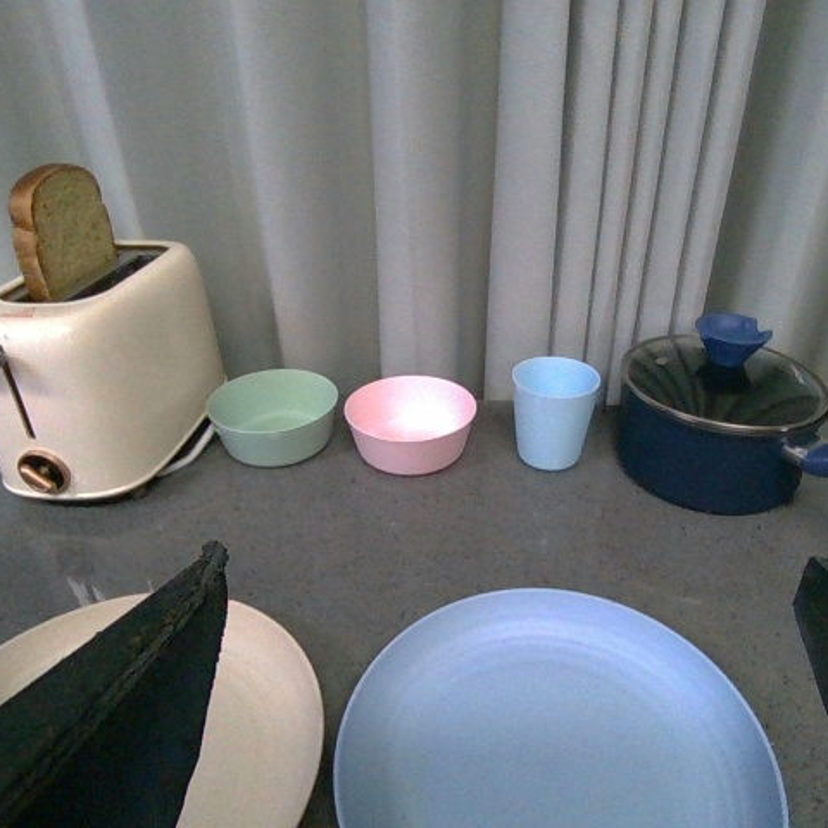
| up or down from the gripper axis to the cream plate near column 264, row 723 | down |
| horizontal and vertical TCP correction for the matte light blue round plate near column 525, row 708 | right 3 cm / down 26 cm |
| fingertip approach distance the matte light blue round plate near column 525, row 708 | 18 cm |
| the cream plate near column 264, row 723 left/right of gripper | left |
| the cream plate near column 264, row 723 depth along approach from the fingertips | 16 cm |
